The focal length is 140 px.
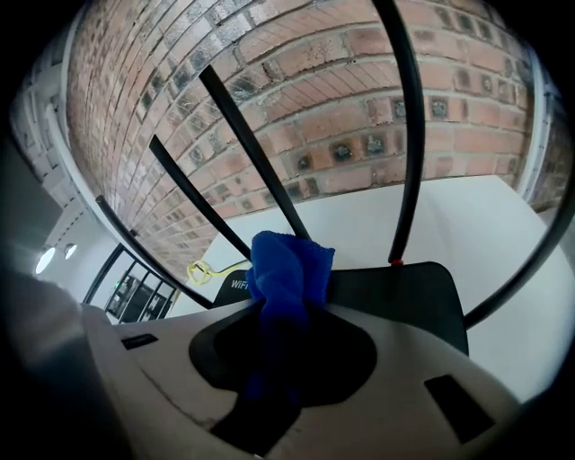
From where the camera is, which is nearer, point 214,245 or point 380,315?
point 380,315

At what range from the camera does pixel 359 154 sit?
22.8cm

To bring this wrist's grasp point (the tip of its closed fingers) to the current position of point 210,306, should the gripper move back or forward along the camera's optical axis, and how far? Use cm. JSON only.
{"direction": "forward", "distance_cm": 5.1}

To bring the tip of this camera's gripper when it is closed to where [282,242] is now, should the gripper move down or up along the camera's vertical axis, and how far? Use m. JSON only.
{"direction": "up", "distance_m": 0.042}

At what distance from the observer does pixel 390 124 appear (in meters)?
0.172

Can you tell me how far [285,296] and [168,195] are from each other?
628mm

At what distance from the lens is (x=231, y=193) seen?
0.371 meters

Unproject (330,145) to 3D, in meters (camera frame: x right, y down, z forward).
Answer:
(0.083, -0.165, 0.231)

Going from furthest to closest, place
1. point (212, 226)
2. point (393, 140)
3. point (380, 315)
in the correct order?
point (212, 226) > point (393, 140) > point (380, 315)

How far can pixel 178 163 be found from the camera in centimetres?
32.7

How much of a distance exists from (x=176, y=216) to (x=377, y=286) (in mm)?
745

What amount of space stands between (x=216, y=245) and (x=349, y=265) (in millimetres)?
339

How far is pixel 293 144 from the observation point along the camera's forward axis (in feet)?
0.808

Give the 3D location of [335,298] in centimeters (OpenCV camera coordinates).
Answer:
(4.3, 6.2, 11.1)

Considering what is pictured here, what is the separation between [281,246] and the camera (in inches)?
4.59

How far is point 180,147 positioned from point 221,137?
15.4cm

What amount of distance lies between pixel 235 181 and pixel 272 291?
0.329 metres

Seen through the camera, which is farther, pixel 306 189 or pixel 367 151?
pixel 306 189

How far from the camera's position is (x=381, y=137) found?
0.193 meters

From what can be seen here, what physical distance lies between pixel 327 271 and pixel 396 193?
0.245 metres

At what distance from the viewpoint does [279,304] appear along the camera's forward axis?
0.273 feet

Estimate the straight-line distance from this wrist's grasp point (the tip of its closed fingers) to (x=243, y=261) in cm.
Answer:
17.1

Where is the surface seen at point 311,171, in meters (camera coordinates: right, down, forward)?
(0.052, -0.129, 0.280)

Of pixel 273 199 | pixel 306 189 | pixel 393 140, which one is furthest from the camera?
pixel 273 199

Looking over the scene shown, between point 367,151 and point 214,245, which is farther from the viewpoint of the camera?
point 214,245

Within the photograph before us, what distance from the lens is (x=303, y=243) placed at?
4.77 inches

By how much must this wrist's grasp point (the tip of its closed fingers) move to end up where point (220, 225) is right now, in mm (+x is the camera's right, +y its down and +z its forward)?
(-69, -59, 38)
